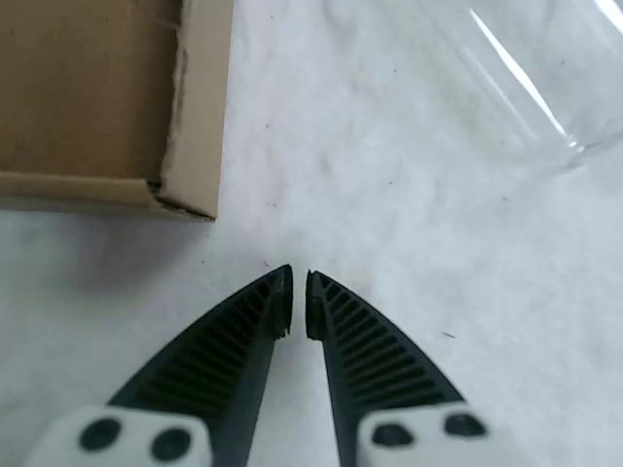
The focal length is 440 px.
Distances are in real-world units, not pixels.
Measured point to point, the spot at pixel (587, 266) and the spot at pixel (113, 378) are 7 in apart.
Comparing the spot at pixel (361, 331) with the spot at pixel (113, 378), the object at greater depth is the spot at pixel (113, 378).
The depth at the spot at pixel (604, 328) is 6 in.
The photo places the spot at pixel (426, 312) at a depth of 6 in.
